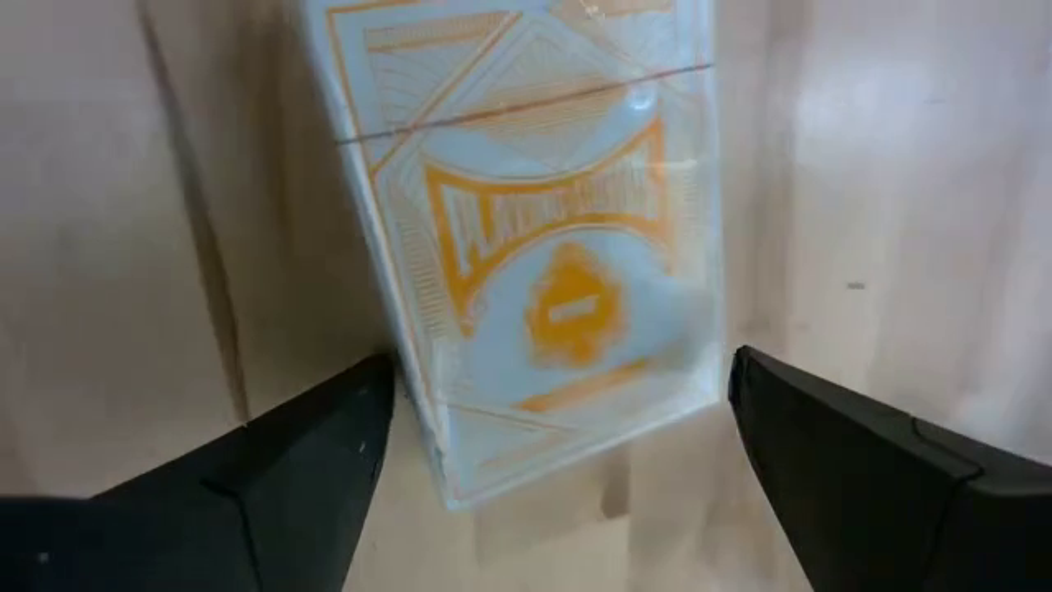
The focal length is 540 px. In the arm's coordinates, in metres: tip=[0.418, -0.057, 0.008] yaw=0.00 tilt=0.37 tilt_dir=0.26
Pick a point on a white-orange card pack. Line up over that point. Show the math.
White-orange card pack: pixel (535, 247)
Going straight down, the gripper lands at: (575, 382)
Gap right in the picture ~ -0.011 m
Gap up in the picture ~ 0.029 m
Picture right, in the arm's axes = (cos(yaw), sin(yaw)) = (cos(0.00), sin(0.00)) = (1.000, 0.000)
Picture up, in the arm's axes = (-sin(yaw), cos(yaw)) = (0.000, 1.000)
Move = gap right * picture right + gap up * picture up = -0.011 * (1.000, 0.000) + 0.029 * (0.000, 1.000) = (-0.011, 0.029) m
Goal = tip + move = (0.418, -0.057) + (-0.011, 0.029) = (0.407, -0.028) m
Distance to move = sqrt((-0.011)**2 + 0.029**2) = 0.031 m
Lined up before the move (within 0.02 m)? 0.031 >= 0.02, so no
